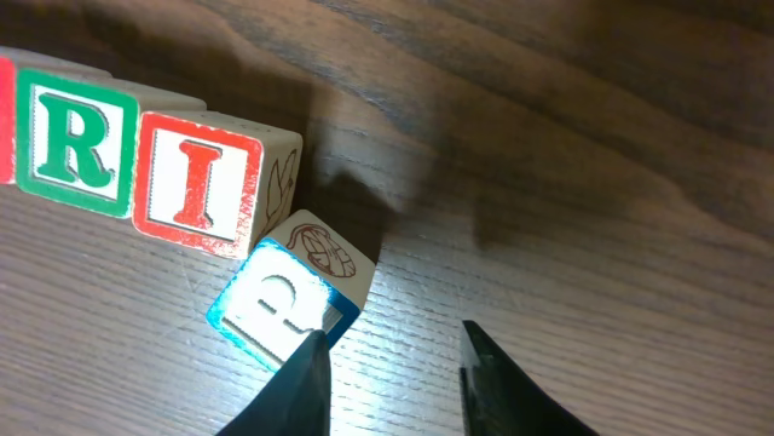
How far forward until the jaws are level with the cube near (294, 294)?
0.7 centimetres.
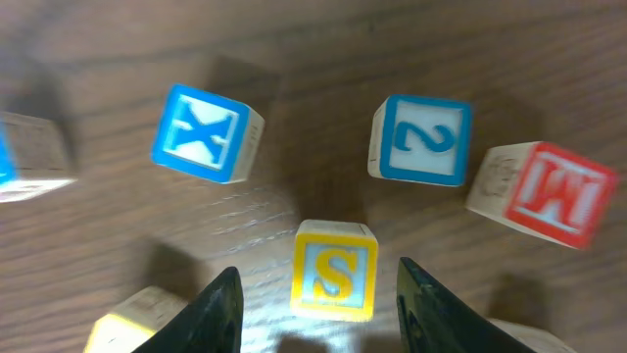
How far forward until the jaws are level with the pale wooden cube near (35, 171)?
4.6 centimetres.
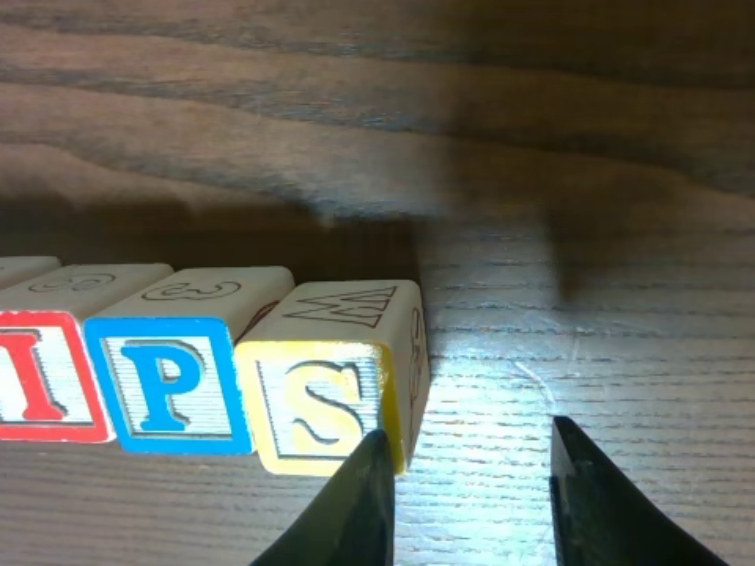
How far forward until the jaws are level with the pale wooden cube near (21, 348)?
1.1 centimetres.
